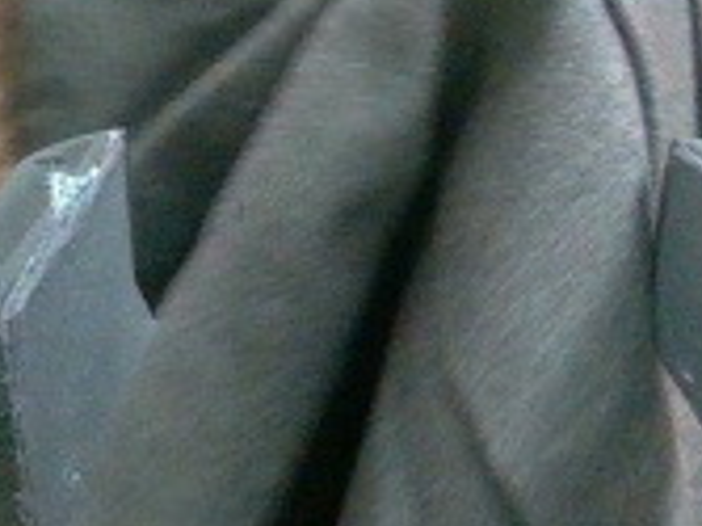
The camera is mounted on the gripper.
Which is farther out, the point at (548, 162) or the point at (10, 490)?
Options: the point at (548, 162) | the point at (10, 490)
the point at (548, 162)
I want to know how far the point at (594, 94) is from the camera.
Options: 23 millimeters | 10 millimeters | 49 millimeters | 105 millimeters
105 millimeters
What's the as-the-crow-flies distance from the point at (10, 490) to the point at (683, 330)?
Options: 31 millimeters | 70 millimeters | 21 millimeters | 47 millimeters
70 millimeters
